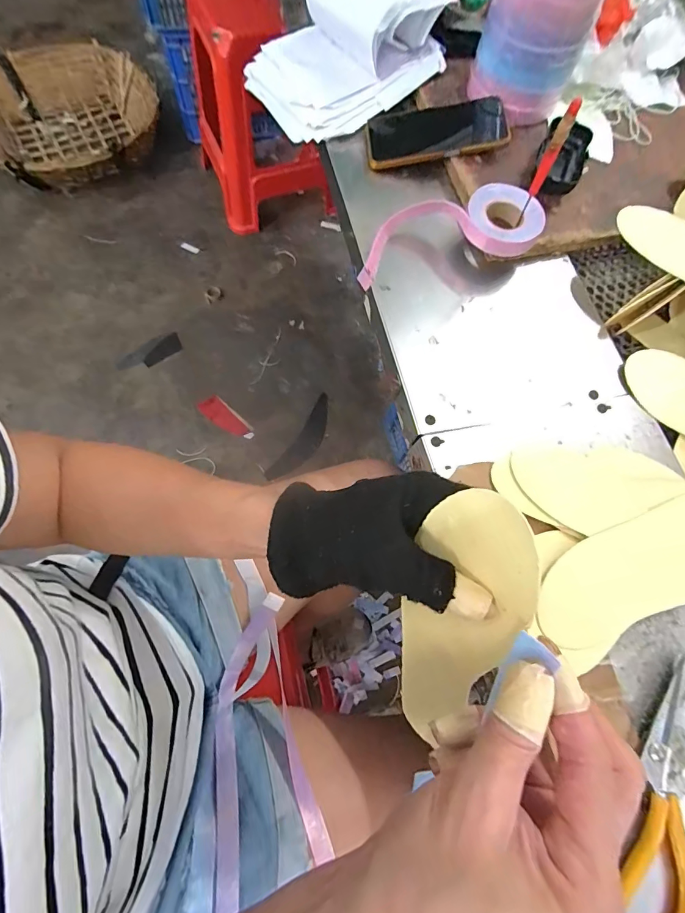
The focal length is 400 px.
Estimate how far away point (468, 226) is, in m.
0.409
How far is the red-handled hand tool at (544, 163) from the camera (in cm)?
39.0
